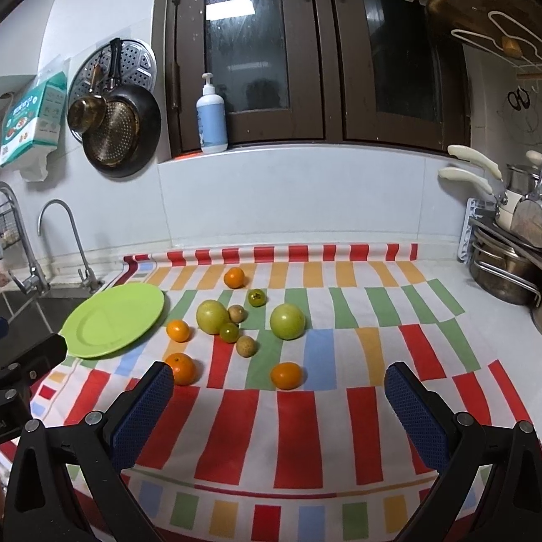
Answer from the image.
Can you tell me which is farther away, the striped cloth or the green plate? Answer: The green plate lies farther out.
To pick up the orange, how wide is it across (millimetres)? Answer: About 41 mm.
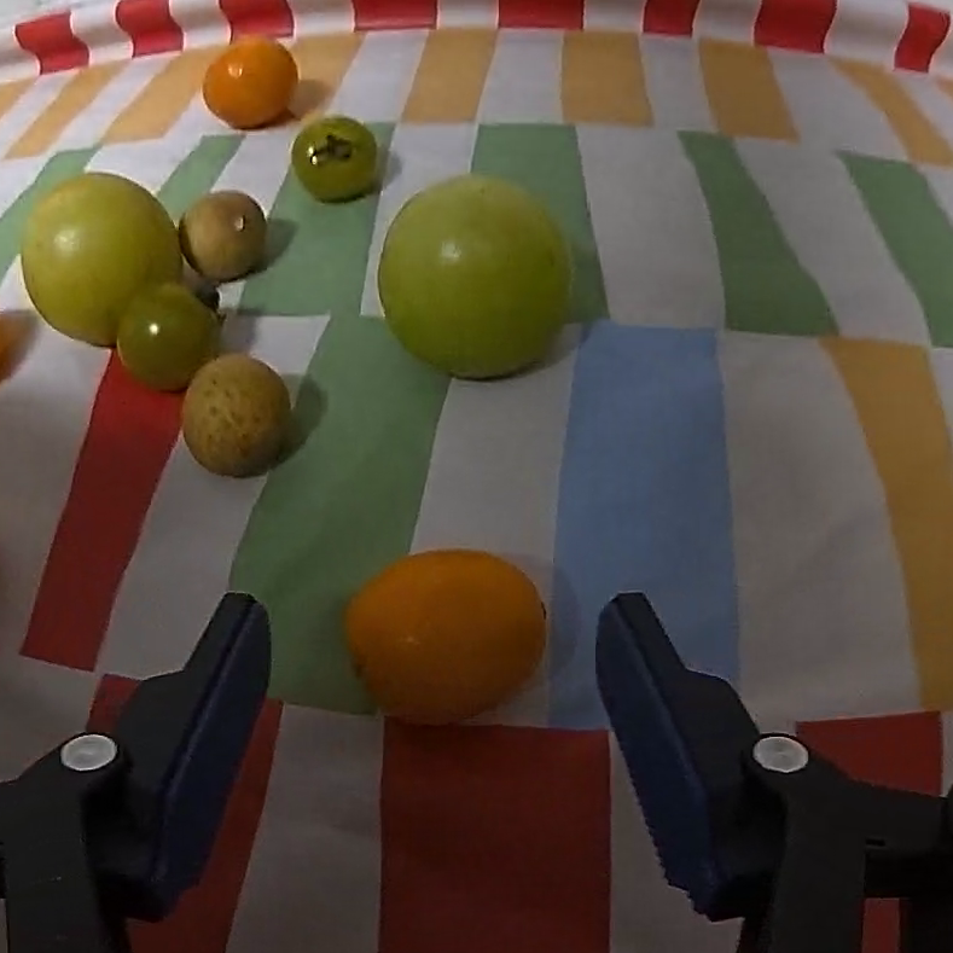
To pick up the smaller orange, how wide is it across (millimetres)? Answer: About 35 mm.
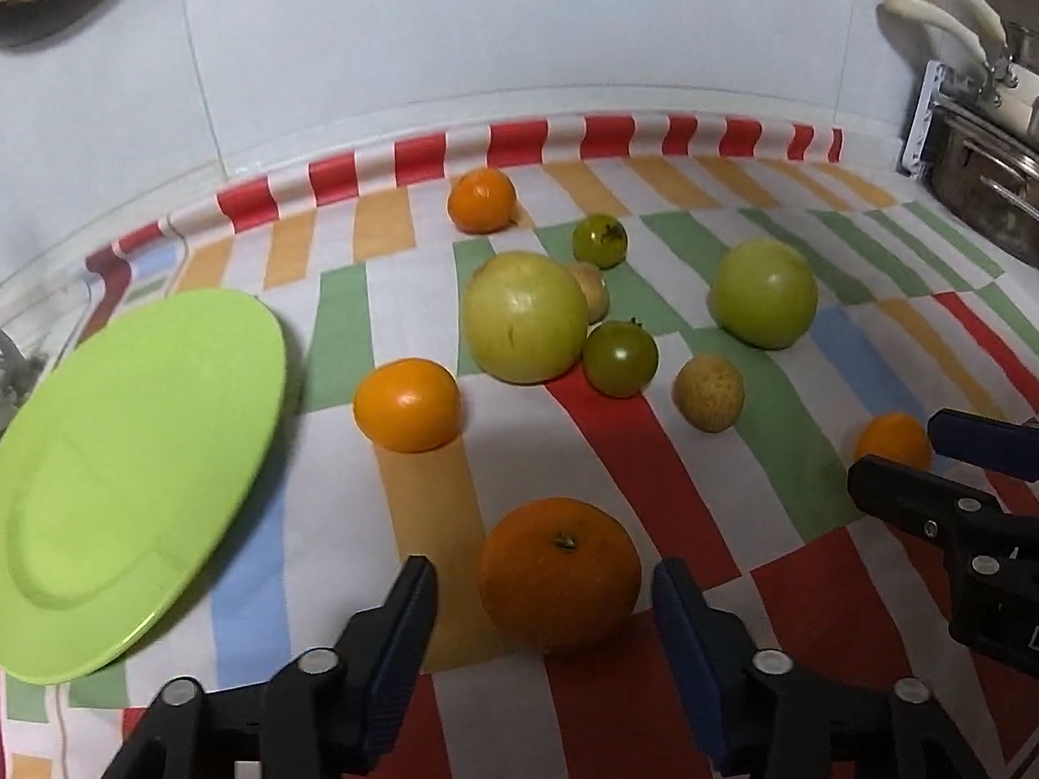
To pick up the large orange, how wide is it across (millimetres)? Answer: About 40 mm.
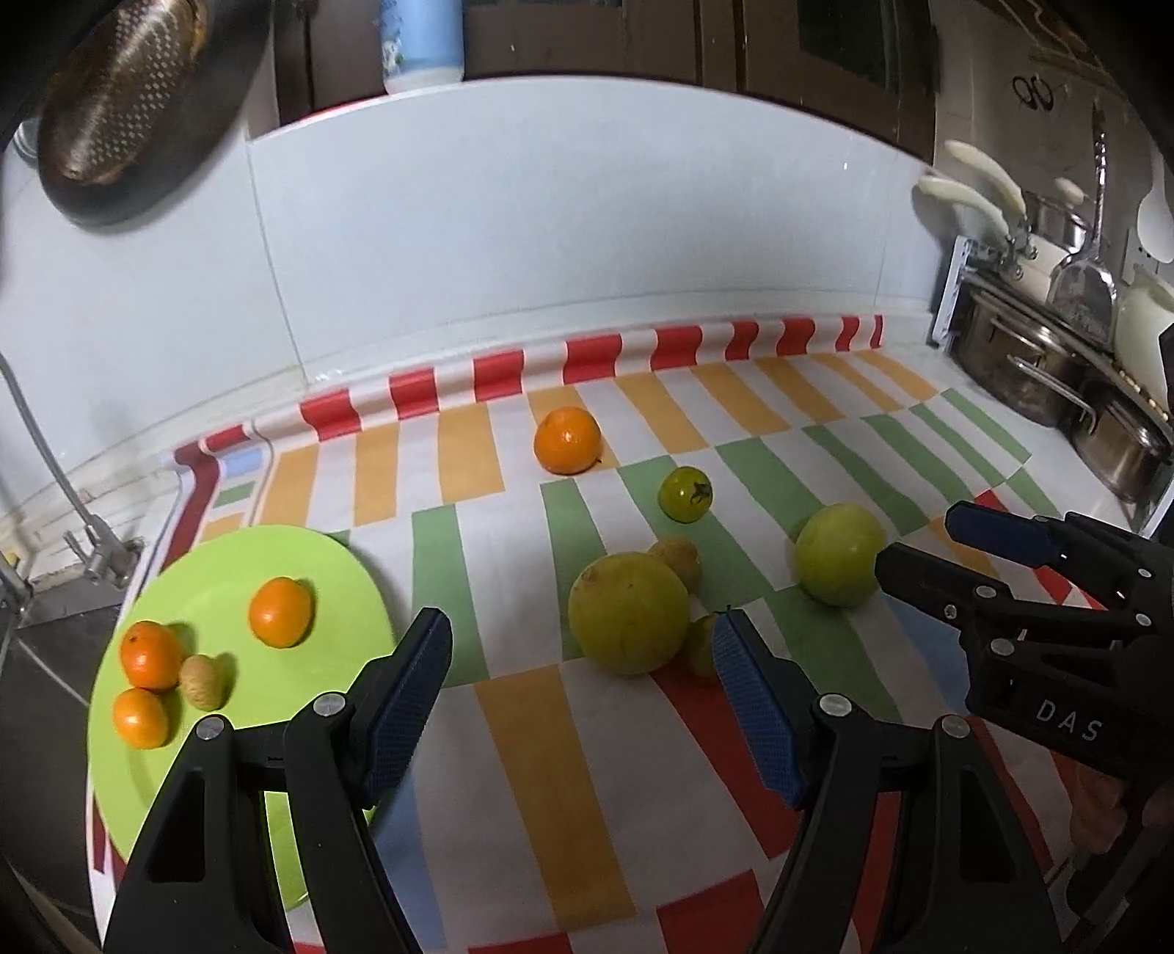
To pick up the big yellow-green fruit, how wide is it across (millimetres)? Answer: About 45 mm.
